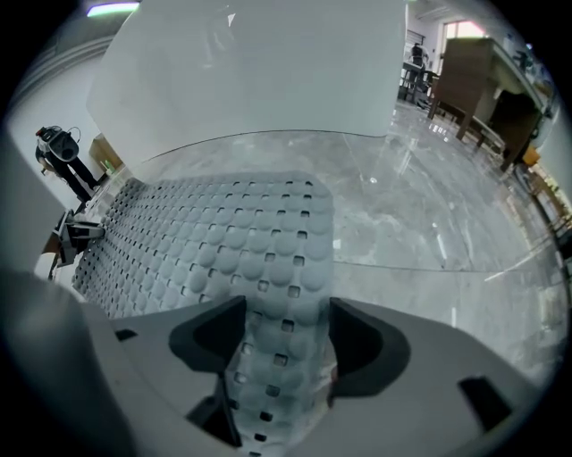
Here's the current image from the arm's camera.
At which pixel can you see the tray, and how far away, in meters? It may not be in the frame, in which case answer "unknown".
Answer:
unknown
Order the bath mat located at (281, 335) and point (171, 262) by distance to the camera: which is closest? Answer in a sentence. It may not be in the frame, in which case answer "unknown".
Answer:
Of point (171, 262) and the bath mat located at (281, 335), the one nearer the lens is the bath mat located at (281, 335).
